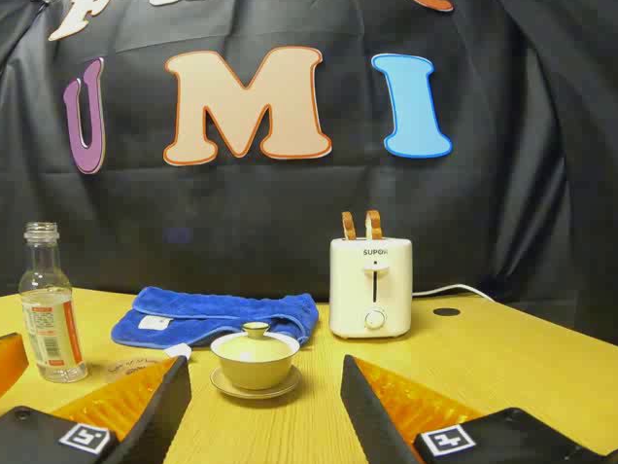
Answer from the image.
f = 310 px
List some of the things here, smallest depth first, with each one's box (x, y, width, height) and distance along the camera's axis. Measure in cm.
- clear glass bottle: [18, 222, 69, 160], 26.0 cm
- white lidded bowl: [210, 322, 90, 68], 27.4 cm
- white toaster: [329, 236, 83, 103], 44.1 cm
- blue towel: [112, 287, 207, 61], 49.6 cm
- decorative letter: [371, 54, 81, 105], 62.9 cm
- decorative letter: [163, 47, 168, 118], 65.1 cm
- decorative letter: [63, 57, 42, 117], 70.0 cm

